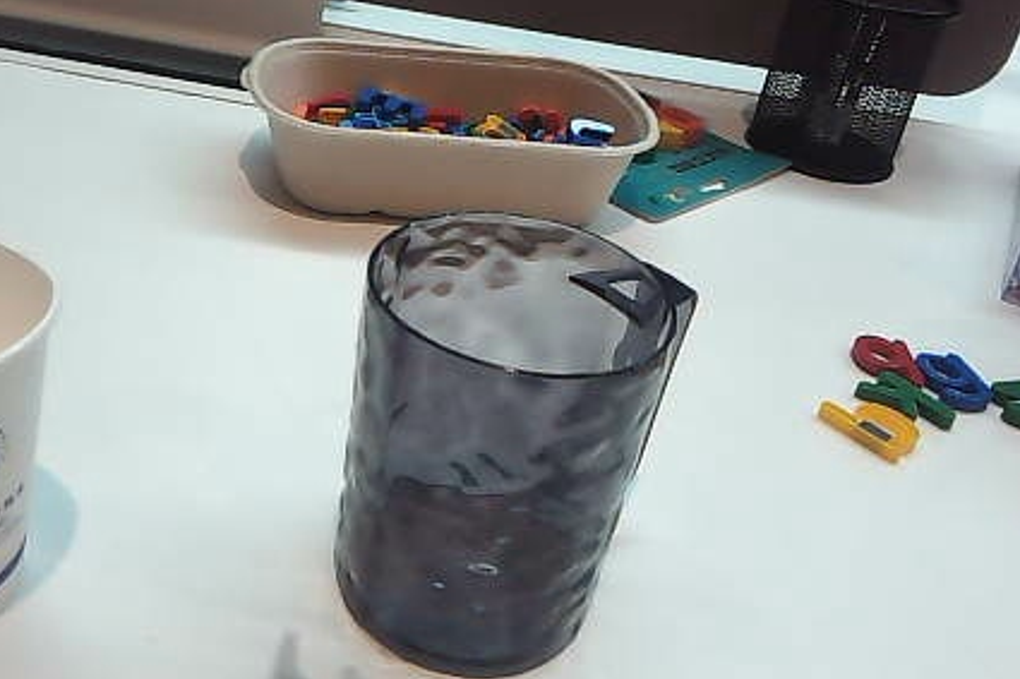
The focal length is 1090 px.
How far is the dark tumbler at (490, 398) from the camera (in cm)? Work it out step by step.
Physical size: about 12.0 cm
Endpoints: (399, 654), (553, 224)
Size in pixels = sqrt((553 - 399)^2 + (654 - 224)^2) = 457 px
Distance from the camera = focal length * physical size / size in pixels = 1090 * 12.0 / 457 = 28.6 cm
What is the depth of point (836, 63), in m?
0.588
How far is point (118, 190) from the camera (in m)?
0.481
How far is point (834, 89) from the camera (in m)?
0.592
